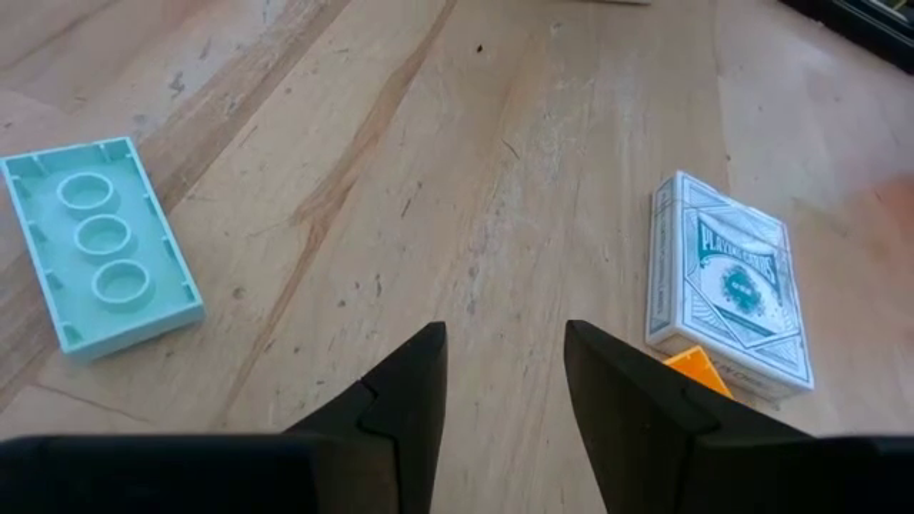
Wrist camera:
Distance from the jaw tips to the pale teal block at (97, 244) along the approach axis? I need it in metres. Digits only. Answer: 0.025
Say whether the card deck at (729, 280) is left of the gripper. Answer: Nope
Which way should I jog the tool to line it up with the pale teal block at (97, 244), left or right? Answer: left
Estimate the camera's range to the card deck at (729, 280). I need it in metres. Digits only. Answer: 0.195
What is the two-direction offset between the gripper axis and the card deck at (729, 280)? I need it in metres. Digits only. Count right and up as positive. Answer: (0.104, -0.021)
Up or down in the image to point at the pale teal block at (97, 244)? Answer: up
